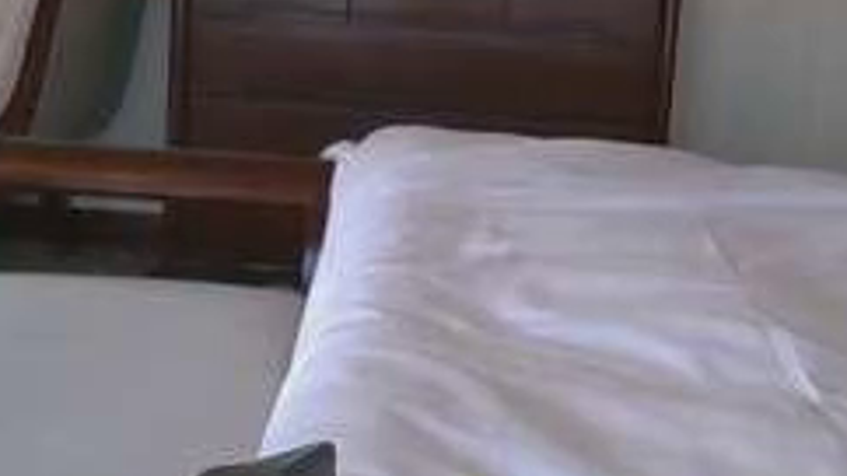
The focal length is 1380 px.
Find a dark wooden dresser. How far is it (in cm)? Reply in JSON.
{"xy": [327, 33], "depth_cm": 311.0}
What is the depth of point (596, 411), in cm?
77.2
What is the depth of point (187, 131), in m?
3.127
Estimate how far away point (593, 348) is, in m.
0.905
